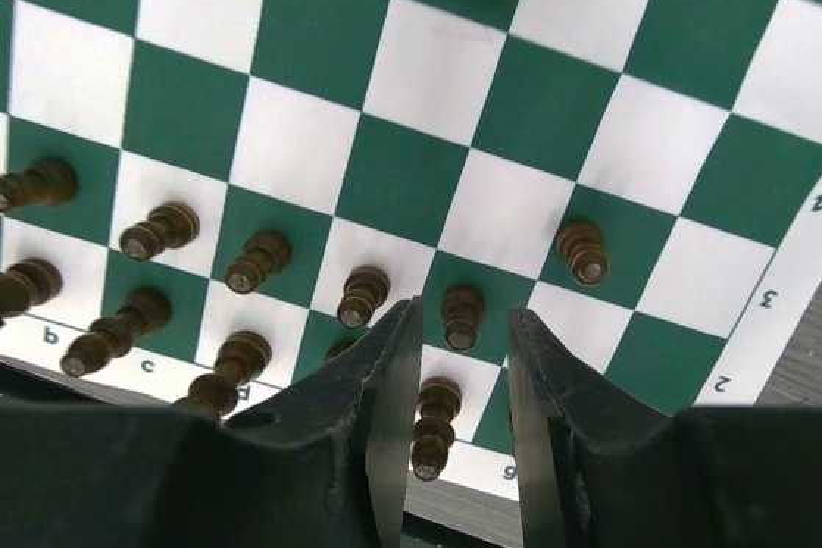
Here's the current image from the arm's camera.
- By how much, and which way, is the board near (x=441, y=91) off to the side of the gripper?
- 0.7 cm to the left
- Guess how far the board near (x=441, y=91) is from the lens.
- about 18.1 cm
